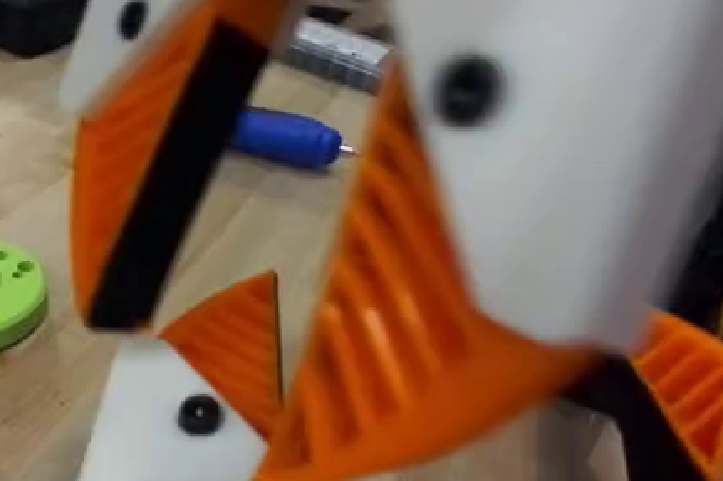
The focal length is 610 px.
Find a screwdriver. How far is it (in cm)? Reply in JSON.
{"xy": [291, 139], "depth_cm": 57.4}
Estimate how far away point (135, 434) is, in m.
0.107
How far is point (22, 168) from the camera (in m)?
0.496
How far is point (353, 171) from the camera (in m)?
0.623
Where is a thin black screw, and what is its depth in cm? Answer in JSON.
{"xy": [205, 419], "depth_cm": 10.9}
